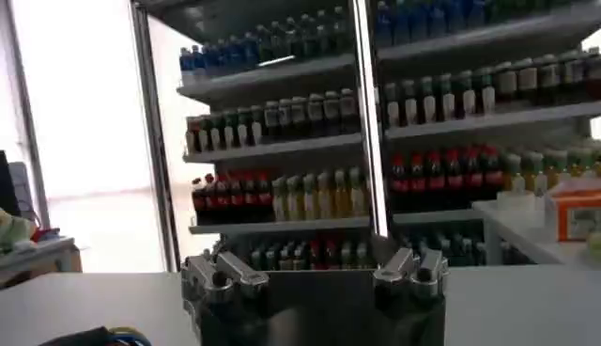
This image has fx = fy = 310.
Depth estimate for pixel (39, 202), please.
A. 2.68 m B. 1.51 m
Answer: A
Please report the distance between the lens and the counter seen at (526, 306).
A. 0.28 m B. 0.66 m C. 0.43 m
Answer: C
Compute the depth of pixel (89, 55) in camera coordinates.
A. 12.94 m B. 2.42 m C. 4.23 m D. 7.40 m
Answer: B
